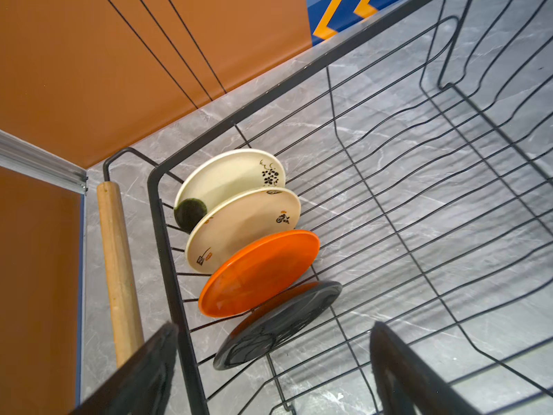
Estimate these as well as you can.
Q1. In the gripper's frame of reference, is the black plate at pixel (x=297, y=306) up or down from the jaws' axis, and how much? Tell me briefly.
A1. You'd move 7.9cm down.

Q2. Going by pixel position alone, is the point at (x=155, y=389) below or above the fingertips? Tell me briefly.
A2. The point at (x=155, y=389) appears below the fingertips in the picture.

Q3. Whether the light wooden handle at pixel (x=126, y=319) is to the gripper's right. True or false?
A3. False.

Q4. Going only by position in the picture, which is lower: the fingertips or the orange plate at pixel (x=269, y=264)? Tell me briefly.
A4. The fingertips are lower in the picture.

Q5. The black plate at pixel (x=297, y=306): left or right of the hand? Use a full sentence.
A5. Measured against the claw, the black plate at pixel (x=297, y=306) lies right.

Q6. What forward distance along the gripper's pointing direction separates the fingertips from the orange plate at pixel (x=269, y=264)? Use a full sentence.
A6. Along the gripper's pointing direction, the orange plate at pixel (x=269, y=264) lies ahead of the fingertips by 15.7cm.

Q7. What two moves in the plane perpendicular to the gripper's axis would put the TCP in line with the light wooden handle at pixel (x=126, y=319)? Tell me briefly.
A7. Move 10.7cm left and 6.1cm down.

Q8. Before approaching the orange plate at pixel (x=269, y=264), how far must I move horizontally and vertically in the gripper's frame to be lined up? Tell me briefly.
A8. Go 0.2cm left and 9.7cm down.

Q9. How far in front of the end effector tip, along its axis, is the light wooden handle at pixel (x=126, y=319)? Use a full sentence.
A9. In the pointing direction, the distance still to close between the jaws and the light wooden handle at pixel (x=126, y=319) is 5.8cm.

